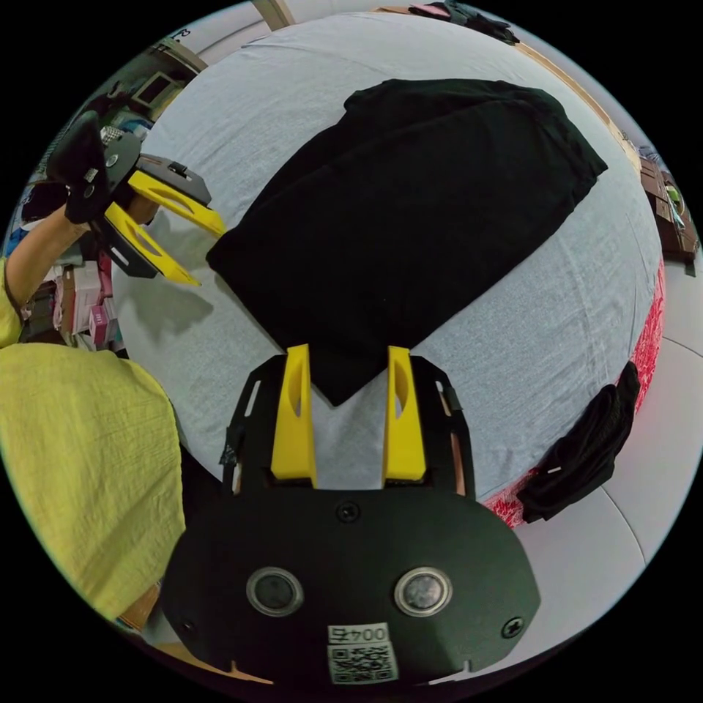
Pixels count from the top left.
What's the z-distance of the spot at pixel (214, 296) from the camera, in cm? Approximately 21 cm.
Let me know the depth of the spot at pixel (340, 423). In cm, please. 24 cm from the camera.
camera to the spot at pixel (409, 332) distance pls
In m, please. Depth: 0.19 m.
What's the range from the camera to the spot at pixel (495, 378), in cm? 21 cm.
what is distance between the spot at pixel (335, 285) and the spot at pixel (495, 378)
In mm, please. Around 210 mm, point to point.
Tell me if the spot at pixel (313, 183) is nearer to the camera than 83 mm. No.
